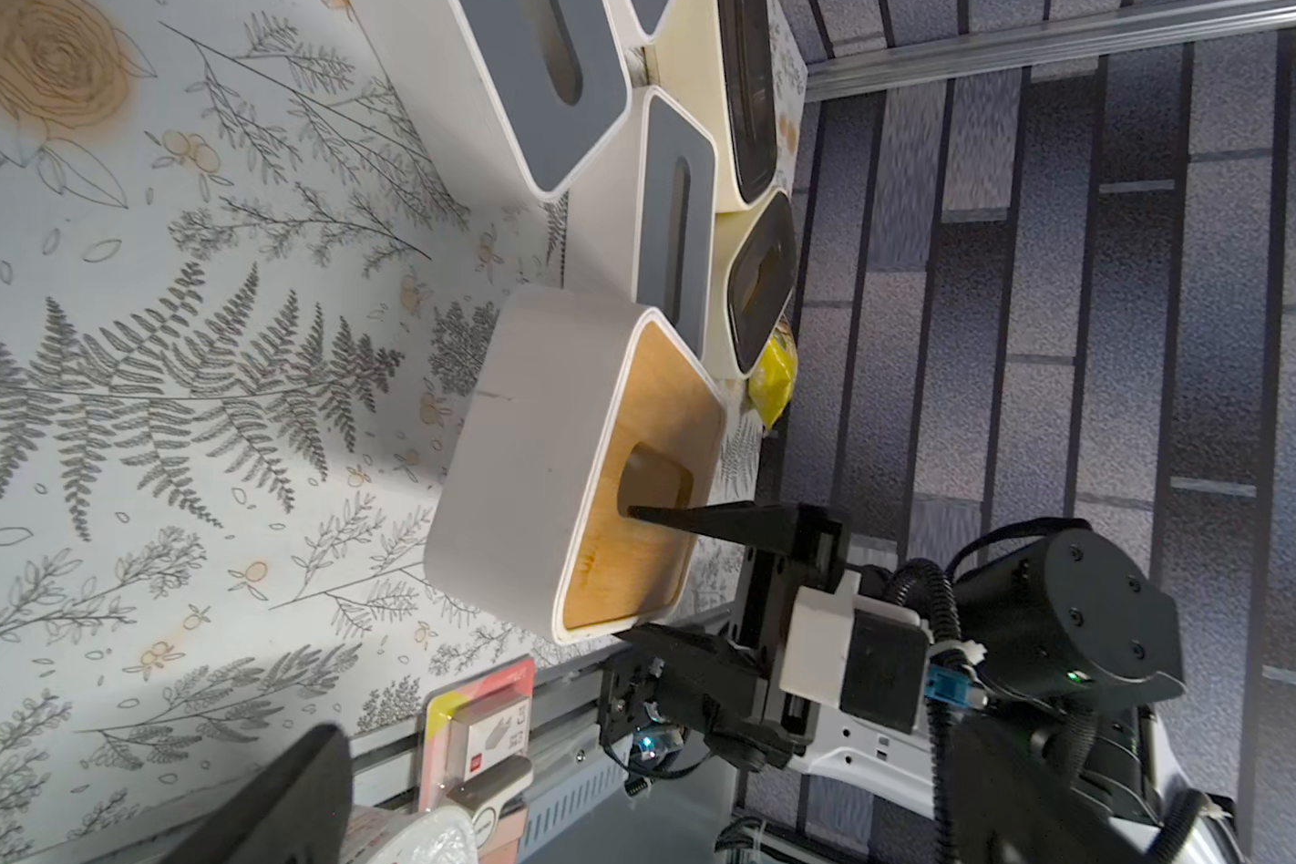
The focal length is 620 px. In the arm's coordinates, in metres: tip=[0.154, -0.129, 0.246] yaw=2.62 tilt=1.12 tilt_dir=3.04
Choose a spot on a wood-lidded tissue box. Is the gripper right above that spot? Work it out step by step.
Wood-lidded tissue box: pixel (592, 431)
Spot straight below the gripper: (28, 535)
Error right in the picture ≈ 0.102 m
Error up in the picture ≈ 0.029 m
Picture right, in the arm's axes = (cos(yaw), sin(yaw)) = (cos(2.62), sin(2.62)) = (-0.867, 0.498)
Picture up, in the arm's axes = (-sin(yaw), cos(yaw)) = (-0.498, -0.867)
Move = error right · picture right + error up · picture up = 0.102 · (-0.867, 0.498) + 0.029 · (-0.498, -0.867) = (-0.103, 0.026) m
New position = tip + move = (0.154, -0.129) + (-0.103, 0.026) = (0.051, -0.103) m
Length of the move = √((-0.103)² + 0.026²) = 0.106 m
Lined up (within 0.02 m)? 0.106 ≥ 0.02, so no
